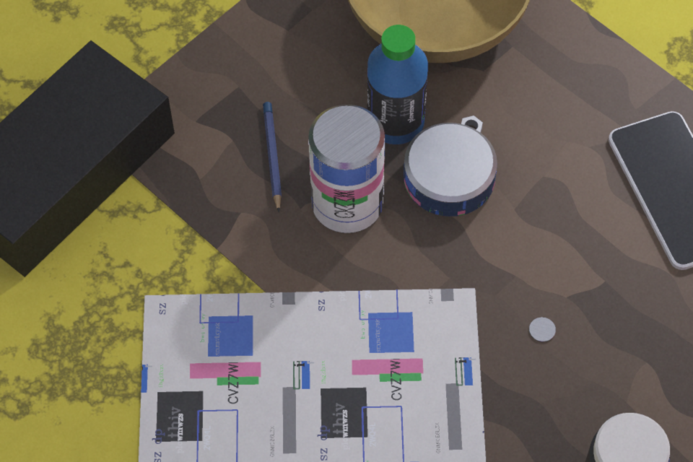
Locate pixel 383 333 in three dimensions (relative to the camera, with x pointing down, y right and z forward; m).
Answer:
(0.091, 0.033, 1.572)

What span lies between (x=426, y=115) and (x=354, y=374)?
0.911 ft

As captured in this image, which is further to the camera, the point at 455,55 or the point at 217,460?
the point at 455,55

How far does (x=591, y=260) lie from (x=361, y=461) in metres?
0.286

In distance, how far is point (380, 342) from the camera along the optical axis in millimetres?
1568

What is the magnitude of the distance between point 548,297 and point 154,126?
39.3 centimetres

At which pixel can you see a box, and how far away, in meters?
[73, 150], 1.591 meters

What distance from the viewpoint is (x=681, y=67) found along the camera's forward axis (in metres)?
1.709

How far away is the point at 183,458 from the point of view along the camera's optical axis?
1.517m

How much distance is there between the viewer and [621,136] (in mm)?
1660

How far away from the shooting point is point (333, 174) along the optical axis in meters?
1.528

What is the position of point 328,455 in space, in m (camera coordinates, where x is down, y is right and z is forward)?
(0.192, -0.015, 1.517)

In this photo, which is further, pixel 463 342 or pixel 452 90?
pixel 452 90

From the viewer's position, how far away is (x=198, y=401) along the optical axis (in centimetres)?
154.2

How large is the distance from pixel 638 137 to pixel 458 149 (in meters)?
0.176

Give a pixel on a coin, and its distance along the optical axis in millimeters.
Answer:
(542, 329), 1571 millimeters

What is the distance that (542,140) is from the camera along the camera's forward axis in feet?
5.475

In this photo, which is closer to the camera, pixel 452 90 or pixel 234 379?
pixel 234 379

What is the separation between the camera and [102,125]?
160.3 cm
